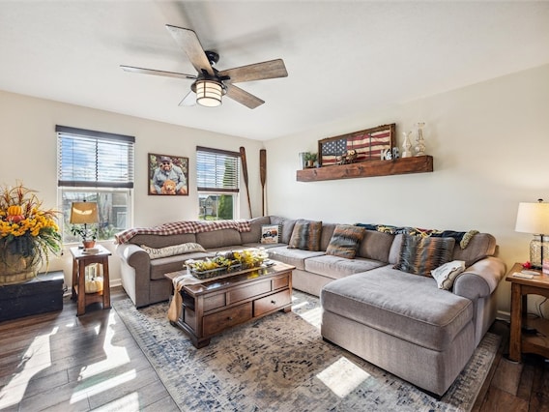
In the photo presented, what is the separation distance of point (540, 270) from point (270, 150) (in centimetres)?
424

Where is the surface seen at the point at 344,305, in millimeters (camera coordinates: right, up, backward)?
(558, -796, -2111)

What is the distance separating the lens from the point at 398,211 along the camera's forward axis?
11.6 feet

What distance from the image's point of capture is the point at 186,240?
387cm

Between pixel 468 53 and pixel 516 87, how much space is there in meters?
0.83

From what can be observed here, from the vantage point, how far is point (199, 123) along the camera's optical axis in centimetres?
415

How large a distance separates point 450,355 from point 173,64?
10.2 ft

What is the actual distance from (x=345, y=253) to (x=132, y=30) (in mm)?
3156

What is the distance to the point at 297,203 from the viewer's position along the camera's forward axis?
4861 mm

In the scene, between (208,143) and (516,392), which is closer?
(516,392)

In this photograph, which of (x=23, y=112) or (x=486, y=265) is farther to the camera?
(x=23, y=112)

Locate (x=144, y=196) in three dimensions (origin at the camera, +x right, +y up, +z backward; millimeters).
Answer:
(-2002, 142, -3883)

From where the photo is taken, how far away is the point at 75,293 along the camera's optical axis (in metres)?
3.01

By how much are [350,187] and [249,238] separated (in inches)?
76.2

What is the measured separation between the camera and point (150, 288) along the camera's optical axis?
2937mm

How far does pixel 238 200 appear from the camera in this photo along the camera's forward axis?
5139 millimetres

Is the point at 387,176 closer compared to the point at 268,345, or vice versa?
the point at 268,345

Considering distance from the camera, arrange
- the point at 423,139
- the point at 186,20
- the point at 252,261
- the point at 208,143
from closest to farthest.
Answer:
the point at 186,20 < the point at 252,261 < the point at 423,139 < the point at 208,143

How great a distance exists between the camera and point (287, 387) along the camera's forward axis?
67.4 inches

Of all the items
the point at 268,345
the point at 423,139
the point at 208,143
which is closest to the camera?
the point at 268,345

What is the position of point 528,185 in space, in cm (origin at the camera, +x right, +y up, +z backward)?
(246, 20, -264)

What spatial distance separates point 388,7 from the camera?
173cm

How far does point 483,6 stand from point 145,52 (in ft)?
8.19
